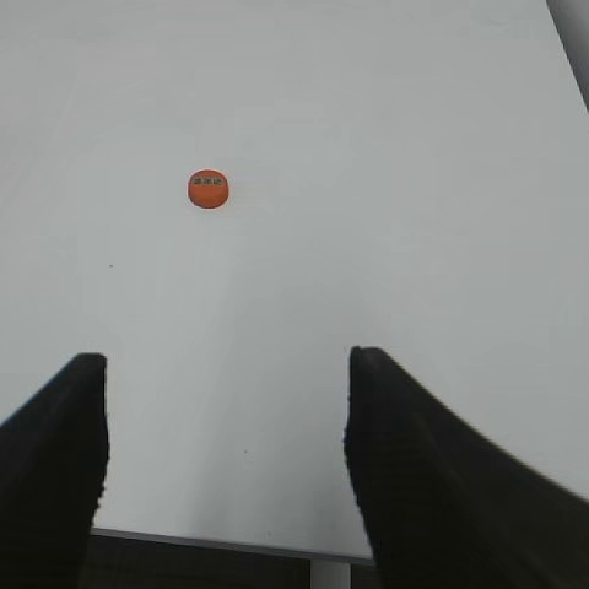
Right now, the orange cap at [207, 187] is 0.32 m from the gripper tips.
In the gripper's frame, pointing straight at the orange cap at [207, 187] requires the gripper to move down.
